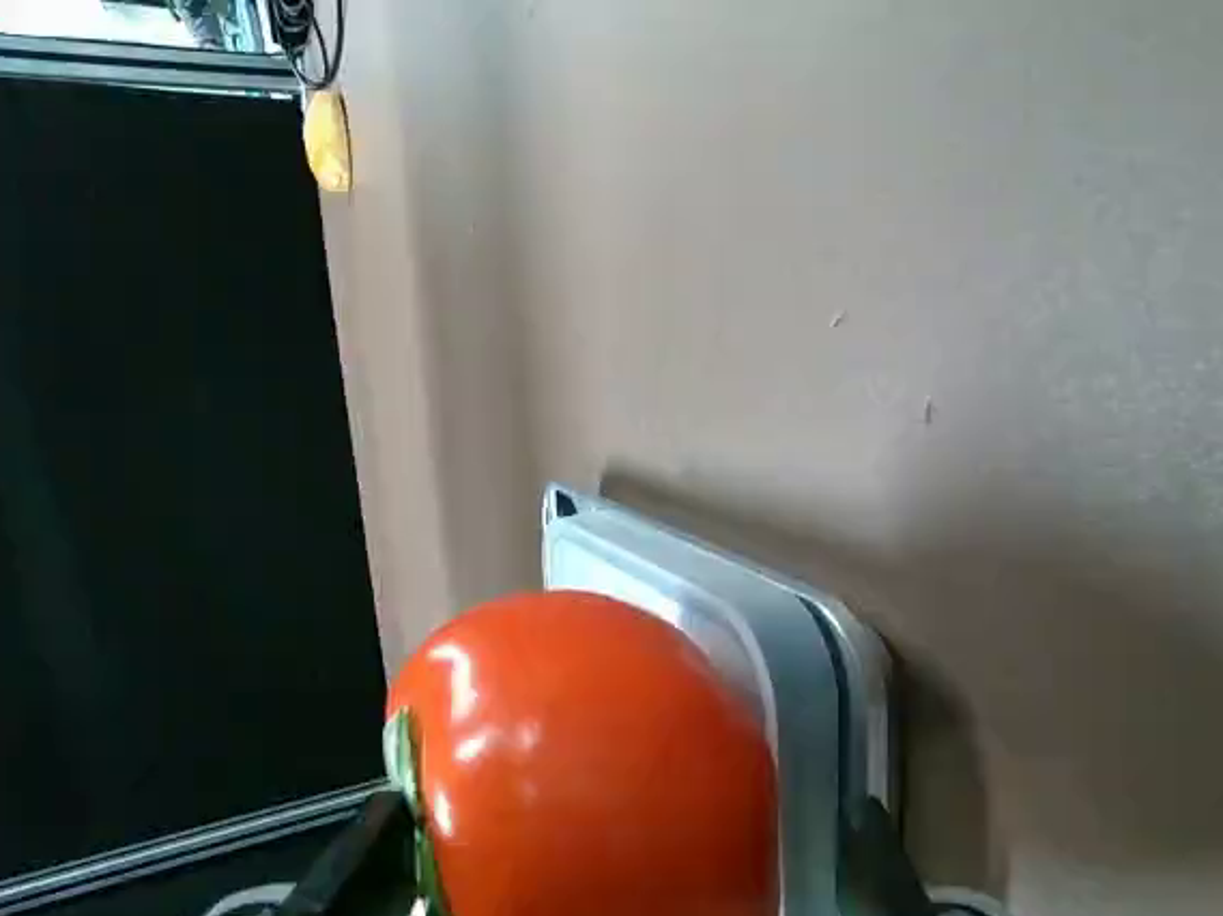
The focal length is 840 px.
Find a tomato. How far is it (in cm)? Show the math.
Location: (592, 783)
Edges: (422, 816), (775, 807)
Size in the image = √((775 - 422)² + (816 - 807)²) = 353 px
True size ≈ 5.6 cm
Depth = focal length · true size / size in the image = 840 · 5.6 / 353 = 13.3 cm
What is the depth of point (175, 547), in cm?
112.6
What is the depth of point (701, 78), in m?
0.21
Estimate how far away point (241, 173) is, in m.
1.08
